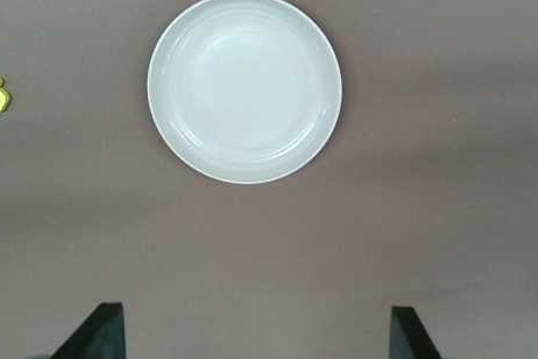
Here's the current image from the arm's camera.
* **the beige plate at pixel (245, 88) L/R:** left
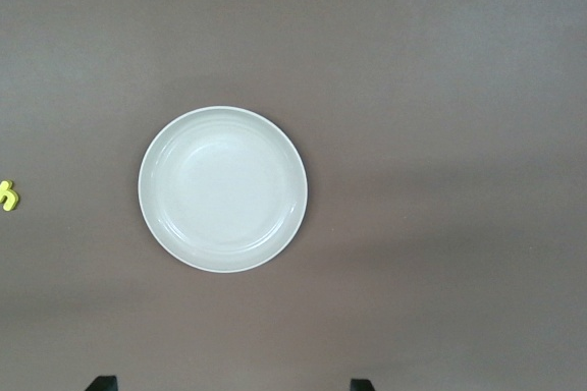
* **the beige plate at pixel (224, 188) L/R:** left
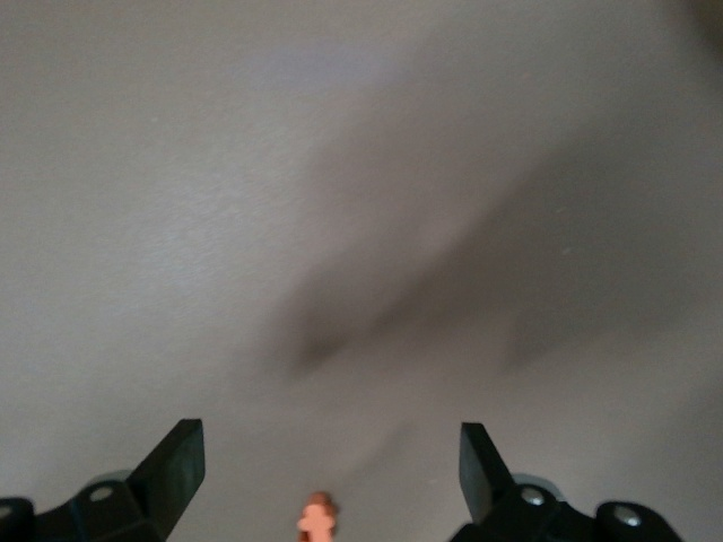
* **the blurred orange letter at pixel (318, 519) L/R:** left
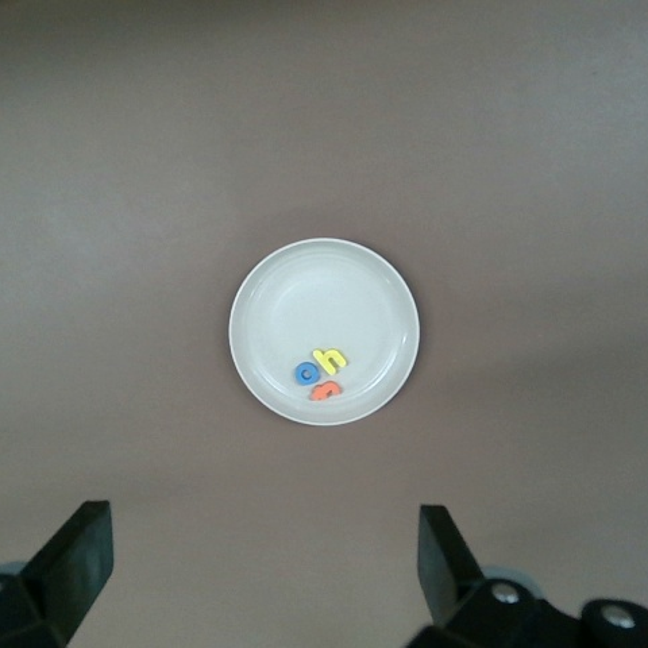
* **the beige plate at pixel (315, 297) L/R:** right
